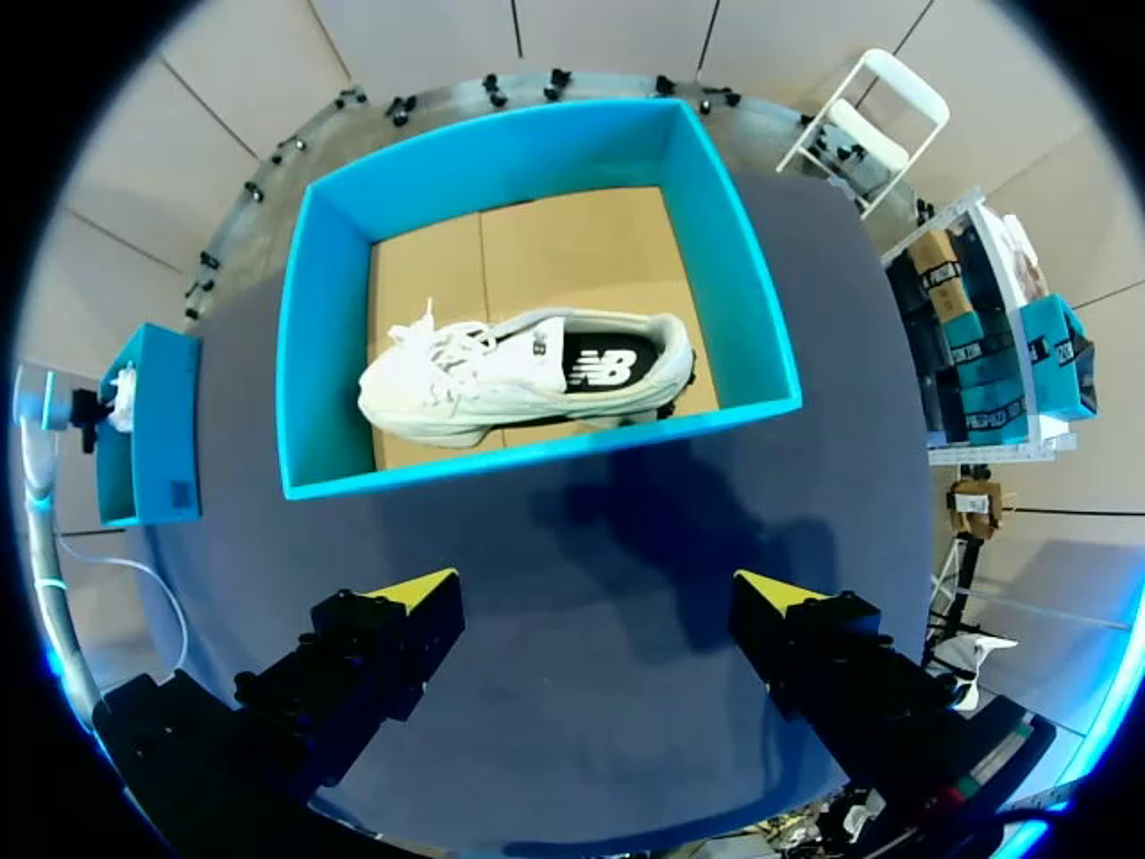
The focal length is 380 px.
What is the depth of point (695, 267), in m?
0.335
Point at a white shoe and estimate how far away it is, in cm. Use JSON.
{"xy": [521, 380], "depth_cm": 24.4}
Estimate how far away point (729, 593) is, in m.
0.348
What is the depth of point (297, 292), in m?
0.227
